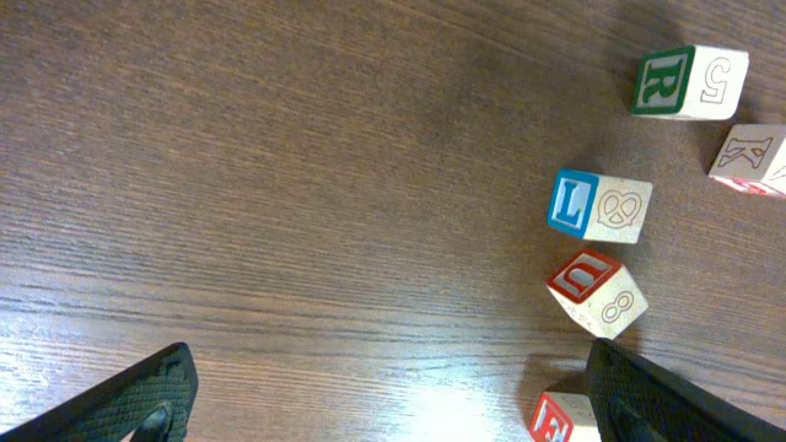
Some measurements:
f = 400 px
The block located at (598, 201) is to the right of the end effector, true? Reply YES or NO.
YES
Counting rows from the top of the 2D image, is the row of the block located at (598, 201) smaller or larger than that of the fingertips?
smaller
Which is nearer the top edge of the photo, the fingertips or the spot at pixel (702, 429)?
the fingertips
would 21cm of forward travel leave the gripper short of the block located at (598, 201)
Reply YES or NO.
NO
